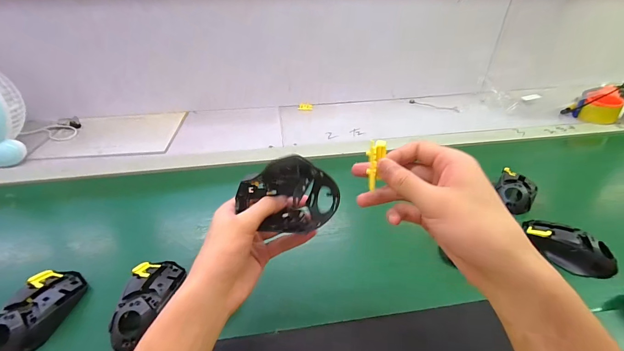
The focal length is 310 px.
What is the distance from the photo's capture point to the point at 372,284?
0.435 metres

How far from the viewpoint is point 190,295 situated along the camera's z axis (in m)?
0.256

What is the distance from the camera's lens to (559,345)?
0.203m

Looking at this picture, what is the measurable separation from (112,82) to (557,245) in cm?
104.2

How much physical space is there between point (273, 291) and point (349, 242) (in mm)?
141

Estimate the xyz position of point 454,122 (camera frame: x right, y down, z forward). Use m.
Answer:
(0.377, -0.140, 0.807)

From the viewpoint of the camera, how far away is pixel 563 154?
854mm

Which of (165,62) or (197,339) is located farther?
(165,62)

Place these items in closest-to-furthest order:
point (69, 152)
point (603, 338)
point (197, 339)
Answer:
point (603, 338)
point (197, 339)
point (69, 152)

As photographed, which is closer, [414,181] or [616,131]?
[414,181]

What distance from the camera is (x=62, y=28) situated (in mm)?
749

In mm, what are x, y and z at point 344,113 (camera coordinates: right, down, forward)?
(92, -173, 856)

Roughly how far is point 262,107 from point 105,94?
1.398 feet

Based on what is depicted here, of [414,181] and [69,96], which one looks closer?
[414,181]

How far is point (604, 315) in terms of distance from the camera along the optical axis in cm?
39.5

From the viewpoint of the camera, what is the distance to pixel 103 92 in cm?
83.5

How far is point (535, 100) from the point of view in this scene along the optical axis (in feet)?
2.924

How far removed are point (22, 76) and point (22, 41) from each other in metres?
0.087

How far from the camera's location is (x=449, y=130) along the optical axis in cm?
77.1

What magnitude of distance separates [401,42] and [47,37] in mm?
907

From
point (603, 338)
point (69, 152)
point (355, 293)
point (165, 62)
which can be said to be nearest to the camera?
point (603, 338)

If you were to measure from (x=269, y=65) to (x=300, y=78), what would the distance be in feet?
0.300

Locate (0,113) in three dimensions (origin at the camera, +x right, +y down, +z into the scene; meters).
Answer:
(-0.628, -0.126, 0.618)
